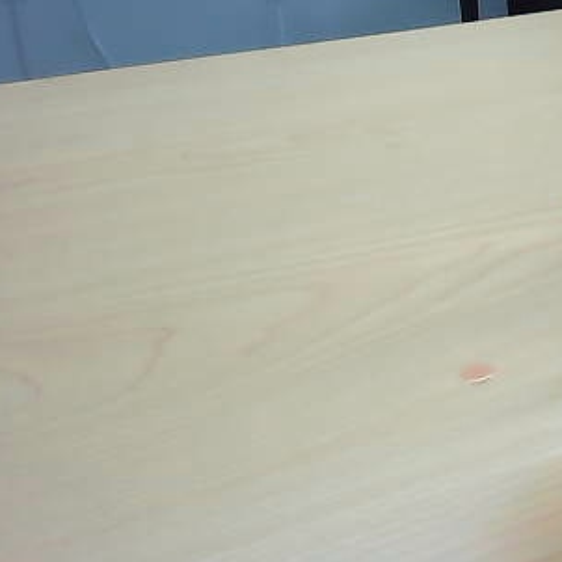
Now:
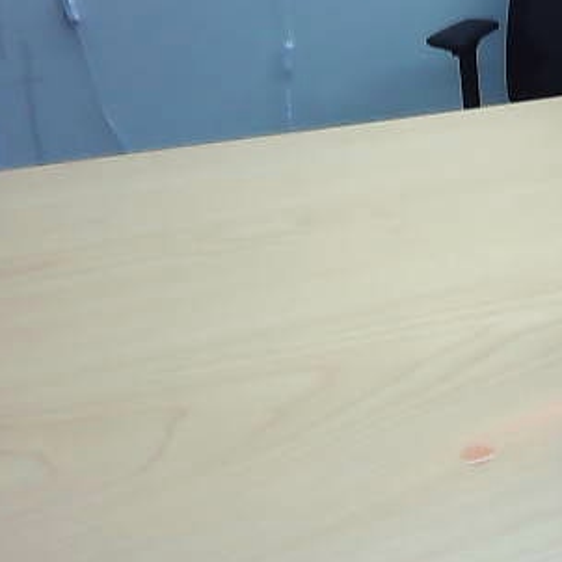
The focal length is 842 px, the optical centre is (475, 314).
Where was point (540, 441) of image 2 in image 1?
[542, 360]
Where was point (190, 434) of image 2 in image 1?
[180, 353]
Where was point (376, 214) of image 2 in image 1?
[371, 130]
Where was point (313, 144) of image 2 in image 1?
[305, 57]
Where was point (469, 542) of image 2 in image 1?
[469, 461]
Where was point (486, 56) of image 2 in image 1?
out of view
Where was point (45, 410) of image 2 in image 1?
[29, 329]
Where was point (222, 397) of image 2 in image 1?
[212, 315]
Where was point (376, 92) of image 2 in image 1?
[372, 10]
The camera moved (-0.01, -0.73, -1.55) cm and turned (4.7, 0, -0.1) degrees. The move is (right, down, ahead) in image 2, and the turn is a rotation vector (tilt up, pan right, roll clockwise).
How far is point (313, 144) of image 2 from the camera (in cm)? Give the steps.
In image 1: (305, 57)
Lens distortion: small
With the camera's turn undone = (305, 57) rotated by (-4.7, 0, 0.1) degrees = (309, 131)
Parallax in y = 131 − 144 = -13 px
Pixels from centre = 131 − 314 = -183 px
Depth = (focal length × move down − pixels from centre × move ahead) / parallax = (842 × (-0.73) − (-183) × (-1.55)) / (-13) = (-614.66 − 283.65) / (-13) = -898.31 / (-13) = 69.1 cm
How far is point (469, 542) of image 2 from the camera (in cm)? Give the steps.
In image 1: (469, 461)
Lens distortion: small
With the camera's turn undone = (469, 461) rotated by (-4.7, 0, 0.1) degrees = (469, 533)
Parallax in y = 533 − 542 = -9 px, too small to triangulate
Estimated depth ≈ 31.5 cm
